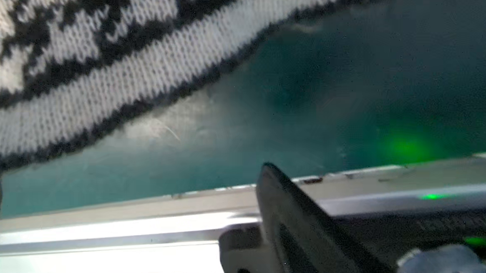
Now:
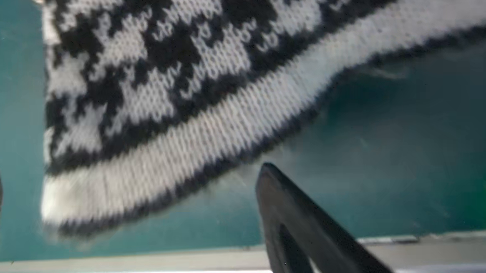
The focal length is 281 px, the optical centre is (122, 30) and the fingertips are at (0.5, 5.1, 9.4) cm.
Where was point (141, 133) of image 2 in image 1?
[64, 73]
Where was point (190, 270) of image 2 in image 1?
[125, 220]
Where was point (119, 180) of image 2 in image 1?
[37, 119]
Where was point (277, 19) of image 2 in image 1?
out of view
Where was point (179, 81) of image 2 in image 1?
[106, 24]
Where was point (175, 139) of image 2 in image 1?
[97, 81]
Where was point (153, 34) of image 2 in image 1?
out of view
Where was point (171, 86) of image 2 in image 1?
[97, 28]
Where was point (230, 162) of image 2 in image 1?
[147, 104]
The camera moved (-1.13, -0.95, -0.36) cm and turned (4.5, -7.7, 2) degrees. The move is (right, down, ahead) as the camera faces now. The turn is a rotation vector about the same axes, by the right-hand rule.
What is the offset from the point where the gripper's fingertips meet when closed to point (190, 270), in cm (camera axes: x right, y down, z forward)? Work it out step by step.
Same point in image 1: (125, 220)
Lens distortion: small, but non-square pixels can throw off triangulation
Depth by eye ≈ 15.3 cm
Right of the camera ≈ 3.7 cm
Down from the camera ≈ 12.3 cm
Offset = (right, down, depth) - fingertips = (3.7, 12.3, 15.3) - (0.5, 5.1, 9.4) = (3.2, 7.2, 5.9) cm
Would closing now pinch that exact spot? no
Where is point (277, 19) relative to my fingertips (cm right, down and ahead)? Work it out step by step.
Same point in image 1: out of view, so can't triangulate
Depth by eye ≈ 10.0 cm
Right of the camera = (x - centre x) × depth / focal length = (277 - 122) × 10.0 / 281 = 5.5 cm
Down from the camera = (y - centre y) × depth / focal length = (19 - 30) × 10.0 / 281 = -0.4 cm
Offset = (right, down, depth) - fingertips = (5.5, -0.4, 10.0) - (0.5, 5.1, 9.4) = (5.0, -5.5, 0.6) cm
Would closing now pinch that exact spot? no
